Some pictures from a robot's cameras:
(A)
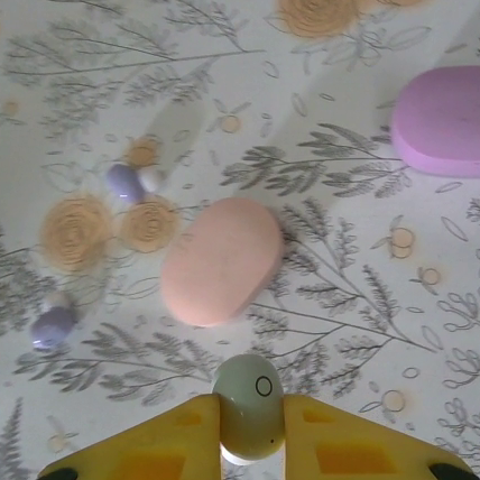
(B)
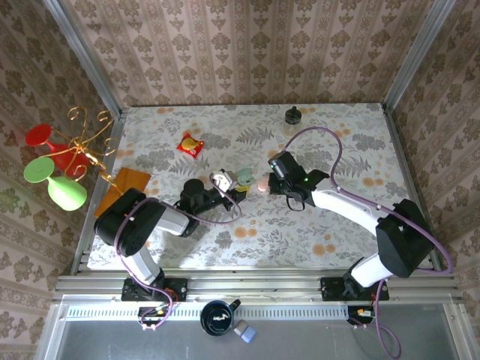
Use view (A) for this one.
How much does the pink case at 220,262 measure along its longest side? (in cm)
Around 5.9 centimetres.
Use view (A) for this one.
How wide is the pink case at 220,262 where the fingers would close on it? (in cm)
Around 4.0 centimetres.
